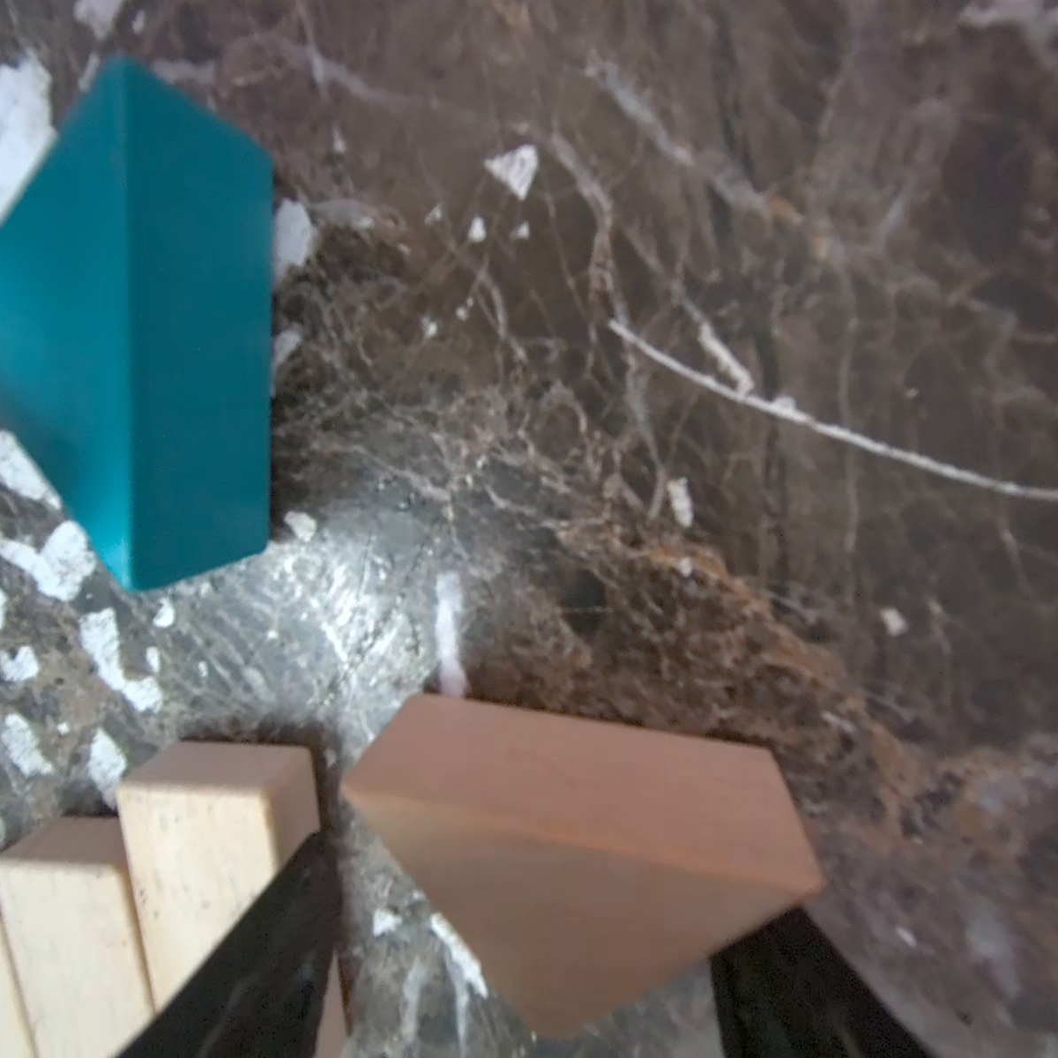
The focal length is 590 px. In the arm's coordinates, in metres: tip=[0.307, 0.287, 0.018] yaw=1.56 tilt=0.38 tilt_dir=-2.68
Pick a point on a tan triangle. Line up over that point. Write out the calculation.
Tan triangle: pixel (575, 804)
Going straight down, the gripper lands at: (520, 869)
Offset right in the picture ≈ 0.010 m
Offset up in the picture ≈ 0.021 m
Picture right, in the arm's axes = (cos(yaw), sin(yaw)) = (cos(1.56), sin(1.56)) = (0.011, 1.000)
Picture up, in the arm's axes = (-sin(yaw), cos(yaw)) = (-1.000, 0.011)
Move = offset right × picture right + offset up × picture up = 0.010 × (0.011, 1.000) + 0.021 × (-1.000, 0.011) = (-0.021, 0.010) m
Target = tip + move = (0.307, 0.287) + (-0.021, 0.010) = (0.286, 0.297) m
Distance to move = √((-0.021)² + 0.010²) = 0.023 m
Lined up before the move (within 0.02 m)? 0.023 ≥ 0.02, so no
